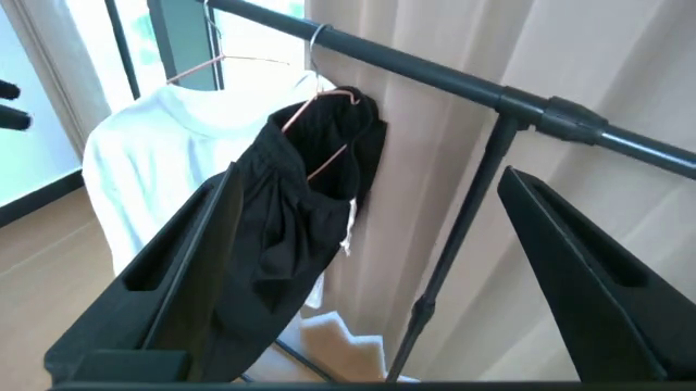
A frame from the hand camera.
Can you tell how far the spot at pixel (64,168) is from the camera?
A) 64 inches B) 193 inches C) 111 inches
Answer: A)
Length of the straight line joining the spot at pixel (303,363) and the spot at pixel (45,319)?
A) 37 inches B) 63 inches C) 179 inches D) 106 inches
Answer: A)
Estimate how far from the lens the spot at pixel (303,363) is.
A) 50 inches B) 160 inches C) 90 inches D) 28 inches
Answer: A)
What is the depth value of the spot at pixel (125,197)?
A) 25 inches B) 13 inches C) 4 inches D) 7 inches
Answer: A)
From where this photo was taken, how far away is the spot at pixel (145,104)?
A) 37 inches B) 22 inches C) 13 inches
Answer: B)
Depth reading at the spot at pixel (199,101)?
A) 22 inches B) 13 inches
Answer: A)
